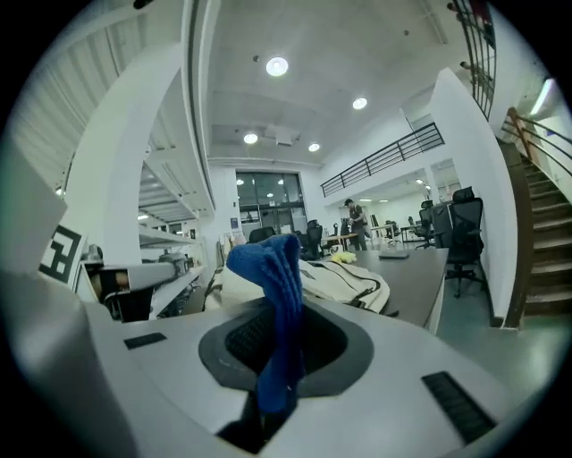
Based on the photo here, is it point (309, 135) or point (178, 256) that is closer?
point (178, 256)

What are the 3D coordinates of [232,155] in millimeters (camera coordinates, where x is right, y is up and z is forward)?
(-2573, 3373, 5384)

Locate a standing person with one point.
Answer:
(355, 215)

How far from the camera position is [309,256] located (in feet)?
8.461

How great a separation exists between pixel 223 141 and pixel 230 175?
1.640m

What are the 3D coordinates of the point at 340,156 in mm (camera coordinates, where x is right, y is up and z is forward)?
(2553, 3731, 6106)

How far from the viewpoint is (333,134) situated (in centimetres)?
562.6

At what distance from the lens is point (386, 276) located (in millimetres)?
447

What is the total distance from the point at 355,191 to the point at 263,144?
476.8 centimetres

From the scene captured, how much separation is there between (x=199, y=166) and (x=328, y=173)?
6.450 m

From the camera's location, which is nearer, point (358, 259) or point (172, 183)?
point (358, 259)

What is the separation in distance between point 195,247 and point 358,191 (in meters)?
7.002

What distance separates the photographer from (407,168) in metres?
3.479

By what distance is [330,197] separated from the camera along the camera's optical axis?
273.71 inches

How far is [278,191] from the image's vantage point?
6.691 meters

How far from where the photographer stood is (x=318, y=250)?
259.8 centimetres

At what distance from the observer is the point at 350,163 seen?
18.375ft

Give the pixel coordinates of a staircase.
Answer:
(540, 224)

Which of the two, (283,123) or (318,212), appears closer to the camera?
(283,123)
